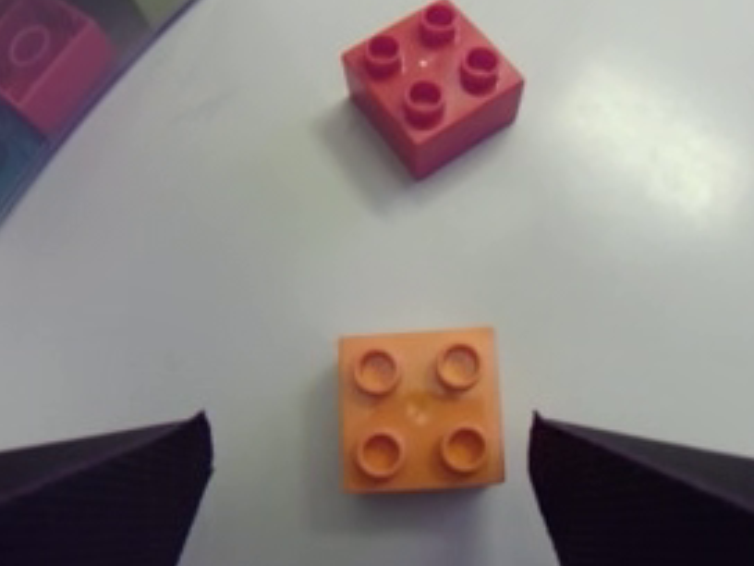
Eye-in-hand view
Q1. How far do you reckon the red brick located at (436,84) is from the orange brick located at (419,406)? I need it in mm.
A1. 69 millimetres

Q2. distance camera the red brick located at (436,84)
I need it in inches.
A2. 5.3 inches

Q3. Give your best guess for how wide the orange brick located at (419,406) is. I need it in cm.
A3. 3.1 centimetres

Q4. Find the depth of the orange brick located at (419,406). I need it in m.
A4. 0.119 metres

